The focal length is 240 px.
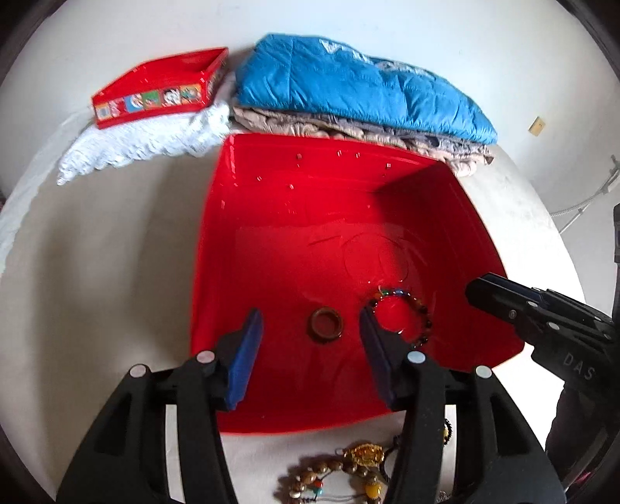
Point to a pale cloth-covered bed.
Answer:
(97, 271)

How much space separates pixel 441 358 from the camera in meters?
0.185

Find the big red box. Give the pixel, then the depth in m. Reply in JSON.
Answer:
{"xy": [341, 240], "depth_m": 0.235}

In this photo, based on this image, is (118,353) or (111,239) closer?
(118,353)

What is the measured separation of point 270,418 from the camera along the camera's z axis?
129mm

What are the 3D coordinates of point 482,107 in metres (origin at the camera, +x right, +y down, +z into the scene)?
(0.561, -0.483, 0.514)

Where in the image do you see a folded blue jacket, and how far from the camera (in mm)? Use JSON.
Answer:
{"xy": [349, 85], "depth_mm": 267}

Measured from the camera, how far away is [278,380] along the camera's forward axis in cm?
15.8

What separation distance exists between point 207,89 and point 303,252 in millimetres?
299

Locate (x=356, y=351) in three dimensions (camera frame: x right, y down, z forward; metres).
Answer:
(0.037, 0.078, 0.179)

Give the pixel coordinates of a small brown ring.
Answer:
(326, 325)

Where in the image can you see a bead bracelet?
(403,316)

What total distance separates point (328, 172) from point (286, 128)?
0.111m

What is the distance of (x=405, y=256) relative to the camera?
0.782 ft

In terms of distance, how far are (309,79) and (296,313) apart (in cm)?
29.1

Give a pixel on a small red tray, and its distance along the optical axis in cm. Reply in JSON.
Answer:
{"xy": [163, 91], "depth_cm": 24.5}

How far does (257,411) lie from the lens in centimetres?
14.3

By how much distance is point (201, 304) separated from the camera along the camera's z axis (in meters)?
0.125

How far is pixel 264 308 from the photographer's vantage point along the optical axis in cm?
18.5

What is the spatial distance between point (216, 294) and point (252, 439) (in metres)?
0.115

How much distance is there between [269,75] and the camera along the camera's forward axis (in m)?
0.247

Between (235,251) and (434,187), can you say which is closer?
(235,251)

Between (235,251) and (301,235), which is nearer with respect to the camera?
(235,251)
